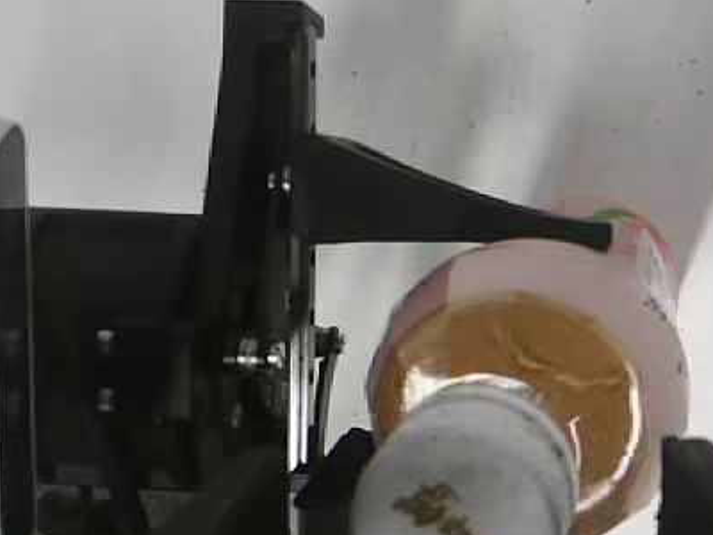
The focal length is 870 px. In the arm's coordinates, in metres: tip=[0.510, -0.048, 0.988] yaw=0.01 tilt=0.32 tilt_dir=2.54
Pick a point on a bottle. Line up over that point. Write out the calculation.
Bottle: at (622, 311)
Where the gripper would land: (475, 507)
Gap right in the image ≈ 0.015 m
Gap up in the image ≈ 0.019 m
Image right, in the arm's axes = (cos(yaw), sin(yaw)) = (cos(0.01), sin(0.01)) = (1.000, 0.010)
Image up, in the arm's axes = (-sin(yaw), cos(yaw)) = (-0.010, 1.000)
Move = gap right · image right + gap up · image up = 0.015 · (1.000, 0.010) + 0.019 · (-0.010, 1.000) = (0.015, 0.019) m
New position = tip + move = (0.510, -0.048) + (0.015, 0.019) = (0.525, -0.029) m
Distance to move = √(0.015² + 0.019²) = 0.024 m
Lined up already (within 0.02 m)? 0.024 ≥ 0.02, so no
